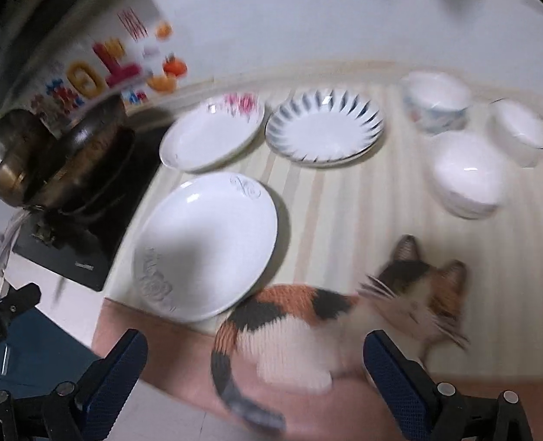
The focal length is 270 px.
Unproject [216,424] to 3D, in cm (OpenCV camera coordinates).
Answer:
(-20.7, 78.7, 80.3)

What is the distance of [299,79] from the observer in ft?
1.545

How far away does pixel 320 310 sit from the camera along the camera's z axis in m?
0.251

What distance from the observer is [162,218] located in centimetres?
38.3

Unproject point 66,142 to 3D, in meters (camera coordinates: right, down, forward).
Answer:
(-0.494, -0.213, 0.498)

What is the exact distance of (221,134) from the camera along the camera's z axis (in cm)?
46.8

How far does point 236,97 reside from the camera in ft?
1.594

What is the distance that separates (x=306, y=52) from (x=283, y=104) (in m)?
0.127

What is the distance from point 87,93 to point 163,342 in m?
0.706

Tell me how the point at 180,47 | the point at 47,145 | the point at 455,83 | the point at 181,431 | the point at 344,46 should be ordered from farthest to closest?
the point at 181,431
the point at 47,145
the point at 180,47
the point at 344,46
the point at 455,83

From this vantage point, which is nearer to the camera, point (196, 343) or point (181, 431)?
point (196, 343)

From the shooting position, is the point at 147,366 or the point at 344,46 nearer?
the point at 147,366

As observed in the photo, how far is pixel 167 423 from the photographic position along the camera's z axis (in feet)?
2.724

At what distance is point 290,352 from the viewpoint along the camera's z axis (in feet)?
0.768

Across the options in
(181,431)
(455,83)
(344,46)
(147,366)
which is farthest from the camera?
(181,431)

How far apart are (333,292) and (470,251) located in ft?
0.549

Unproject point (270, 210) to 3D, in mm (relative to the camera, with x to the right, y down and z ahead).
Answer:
(-2, -12, 321)

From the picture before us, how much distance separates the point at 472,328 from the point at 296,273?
0.201 metres

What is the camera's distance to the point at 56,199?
0.352m

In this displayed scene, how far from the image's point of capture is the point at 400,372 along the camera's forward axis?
77 mm

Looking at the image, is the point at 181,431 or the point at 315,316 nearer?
the point at 315,316

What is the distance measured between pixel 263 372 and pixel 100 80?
0.740m

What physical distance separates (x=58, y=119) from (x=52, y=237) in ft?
1.539
